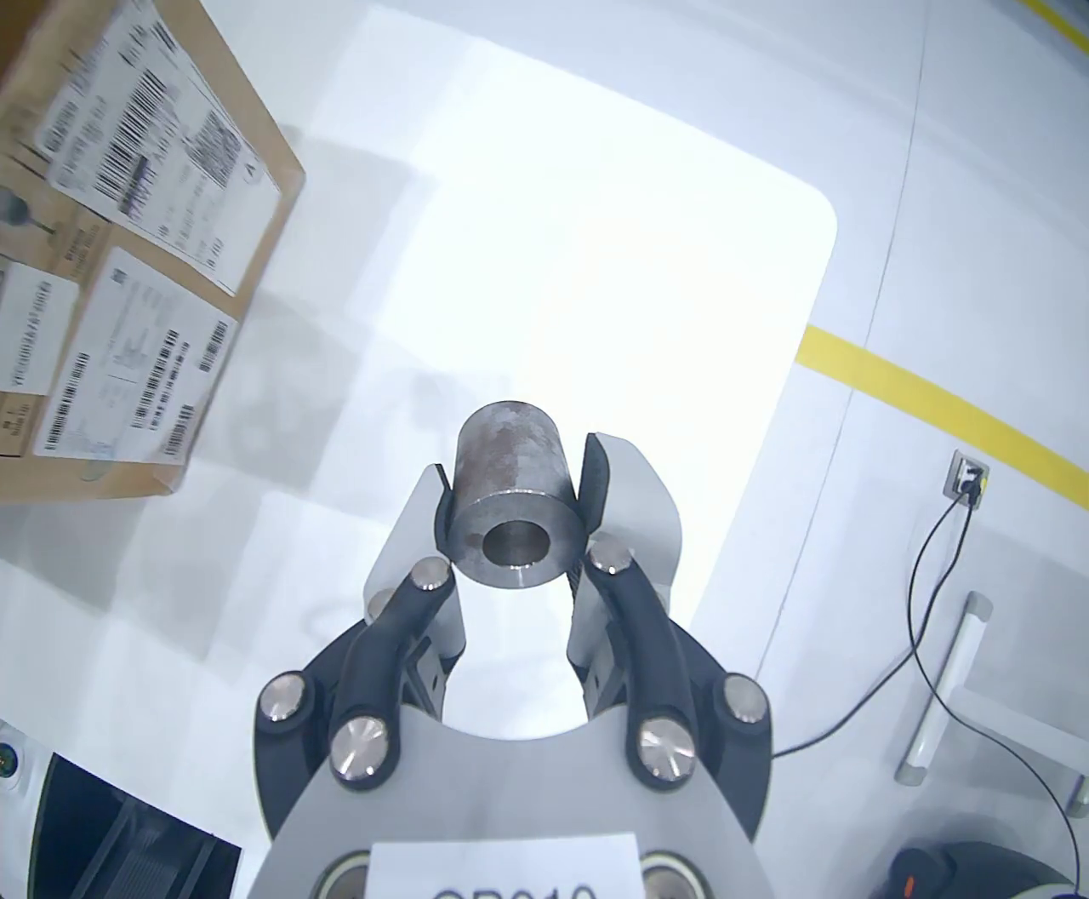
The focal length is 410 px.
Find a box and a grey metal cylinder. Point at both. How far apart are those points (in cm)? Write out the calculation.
Box: at (128, 254), depth ≈ 17.6 cm
Grey metal cylinder: at (514, 502), depth ≈ 10.1 cm
Offset in the image plane ≈ 20.9 cm
Depth offset = 17.6 − 10.1 = 7.5 cm
Straight-line distance = √(offset in the image plane² + depth offset²) = √(20.9² + 7.5²) = 22.2 cm
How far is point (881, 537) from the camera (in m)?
0.970
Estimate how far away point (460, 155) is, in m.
0.284
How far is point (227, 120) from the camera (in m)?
0.196
